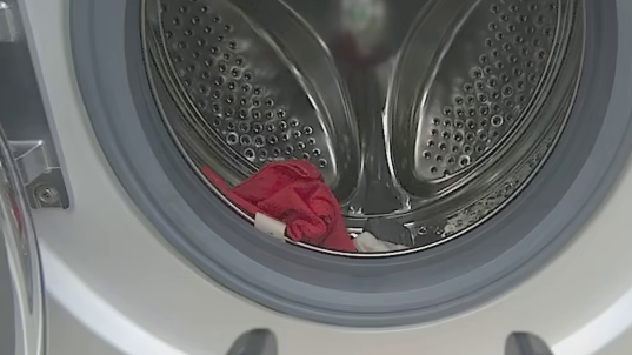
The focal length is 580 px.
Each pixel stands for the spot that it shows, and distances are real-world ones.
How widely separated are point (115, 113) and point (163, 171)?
0.040 meters

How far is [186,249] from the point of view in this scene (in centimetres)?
37.5

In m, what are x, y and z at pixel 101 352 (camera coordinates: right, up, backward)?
(-0.141, -0.116, -0.385)

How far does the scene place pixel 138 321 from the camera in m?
0.397

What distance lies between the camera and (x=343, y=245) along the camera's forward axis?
47.1 centimetres

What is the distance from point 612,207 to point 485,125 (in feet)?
1.141

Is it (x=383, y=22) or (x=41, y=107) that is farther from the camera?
(x=383, y=22)

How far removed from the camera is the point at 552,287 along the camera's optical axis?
374mm

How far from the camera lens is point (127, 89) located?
34.7 cm

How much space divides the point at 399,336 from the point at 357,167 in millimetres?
362

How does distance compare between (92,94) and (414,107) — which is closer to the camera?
(92,94)

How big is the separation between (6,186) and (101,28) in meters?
0.154

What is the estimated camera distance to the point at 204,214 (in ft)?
1.258

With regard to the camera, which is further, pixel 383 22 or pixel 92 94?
pixel 383 22

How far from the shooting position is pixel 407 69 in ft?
2.230

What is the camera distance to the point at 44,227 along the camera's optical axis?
37.7 centimetres

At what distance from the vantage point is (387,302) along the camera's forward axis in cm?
38.3

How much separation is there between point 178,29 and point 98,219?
0.377 metres

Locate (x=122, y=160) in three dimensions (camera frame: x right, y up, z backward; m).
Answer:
(-0.110, 0.007, -0.358)

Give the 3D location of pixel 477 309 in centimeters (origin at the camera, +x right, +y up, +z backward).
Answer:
(11.2, -9.2, -38.3)

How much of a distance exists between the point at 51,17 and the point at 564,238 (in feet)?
1.051
